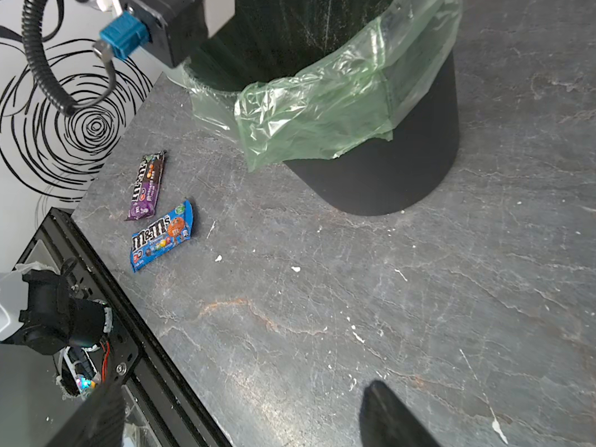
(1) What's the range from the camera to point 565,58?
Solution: 40.3 centimetres.
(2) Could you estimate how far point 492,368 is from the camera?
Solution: 35.7 centimetres.
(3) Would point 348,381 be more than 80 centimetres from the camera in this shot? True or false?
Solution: False.
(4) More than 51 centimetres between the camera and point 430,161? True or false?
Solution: False.
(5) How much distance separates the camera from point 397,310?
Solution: 39.8 centimetres.
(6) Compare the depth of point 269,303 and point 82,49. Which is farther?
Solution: Point 82,49.
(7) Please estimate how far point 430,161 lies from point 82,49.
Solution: 64.1 centimetres.
